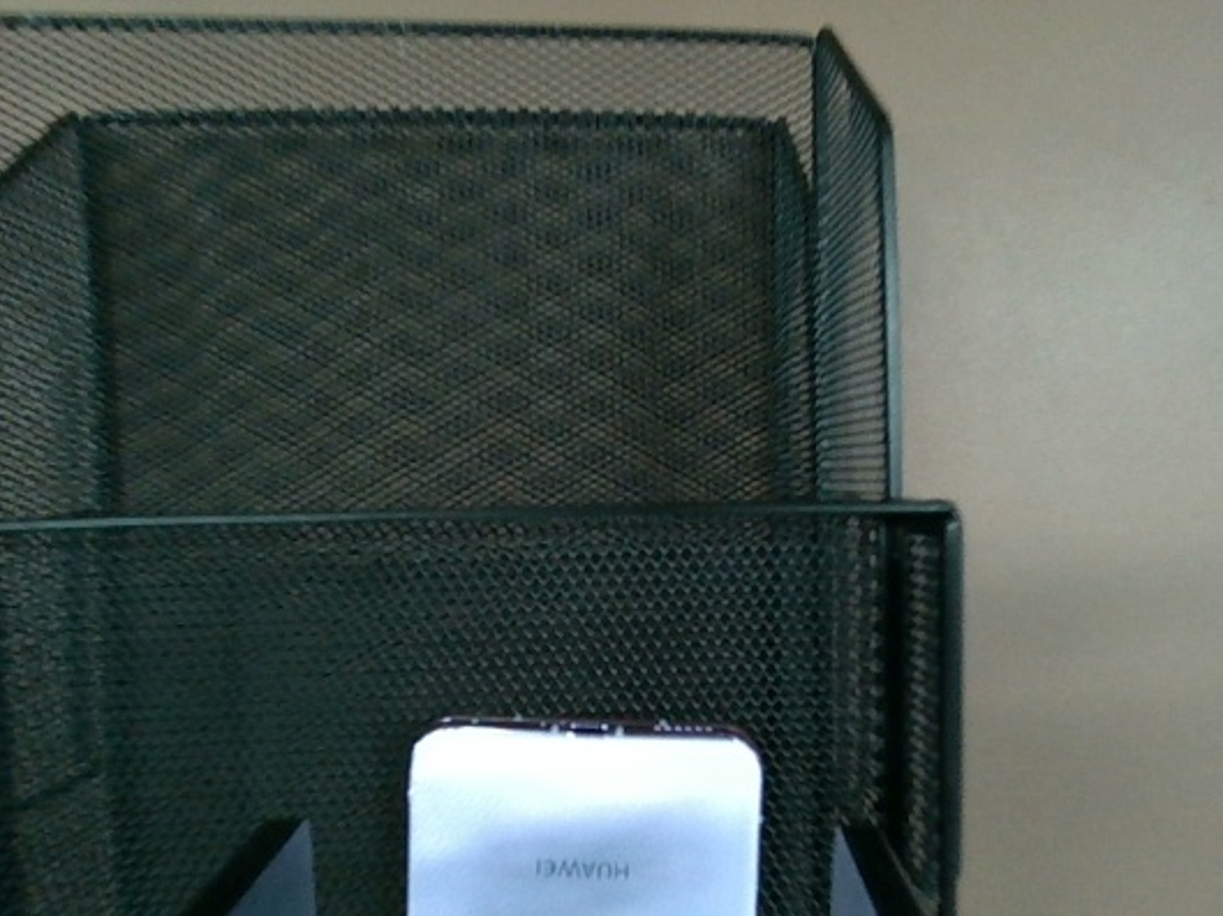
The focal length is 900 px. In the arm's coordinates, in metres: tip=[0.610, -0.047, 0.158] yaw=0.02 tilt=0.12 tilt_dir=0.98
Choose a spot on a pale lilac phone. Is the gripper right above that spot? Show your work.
Pale lilac phone: pixel (583, 900)
Where the gripper would land: (579, 809)
Offset right in the picture ≈ 0.001 m
Offset up in the picture ≈ -0.020 m
Picture right, in the arm's axes = (cos(yaw), sin(yaw)) = (cos(0.02), sin(0.02)) = (1.000, 0.020)
Picture up, in the arm's axes = (-sin(yaw), cos(yaw)) = (-0.020, 1.000)
Move = offset right × picture right + offset up × picture up = 0.001 × (1.000, 0.020) + (-0.020) × (-0.020, 1.000) = (0.001, -0.020) m
Target = tip + move = (0.610, -0.047) + (0.001, -0.020) = (0.611, -0.067) m
Distance to move = √(0.001² + (-0.020)²) = 0.02002 m
Lined up (within 0.02 m)? 0.02002 ≥ 0.02, so no
